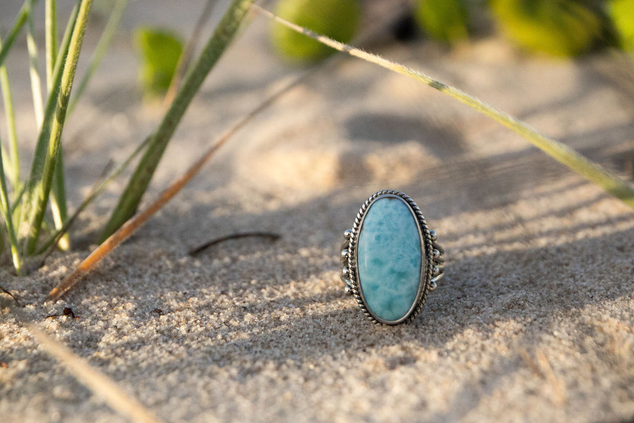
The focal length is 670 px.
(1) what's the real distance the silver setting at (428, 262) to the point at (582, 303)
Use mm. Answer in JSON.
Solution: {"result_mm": 34}
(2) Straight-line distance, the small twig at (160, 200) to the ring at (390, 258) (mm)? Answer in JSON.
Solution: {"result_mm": 54}
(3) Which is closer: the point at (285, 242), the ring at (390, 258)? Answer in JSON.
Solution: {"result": "ring at (390, 258)"}
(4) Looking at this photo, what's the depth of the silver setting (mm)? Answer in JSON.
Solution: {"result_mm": 138}
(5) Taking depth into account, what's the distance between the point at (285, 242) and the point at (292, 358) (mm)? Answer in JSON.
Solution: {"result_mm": 50}
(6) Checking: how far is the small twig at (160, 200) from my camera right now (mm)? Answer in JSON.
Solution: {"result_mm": 151}
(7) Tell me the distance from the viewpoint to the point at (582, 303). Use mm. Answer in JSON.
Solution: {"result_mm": 140}
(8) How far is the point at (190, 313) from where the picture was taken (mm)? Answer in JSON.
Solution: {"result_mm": 144}
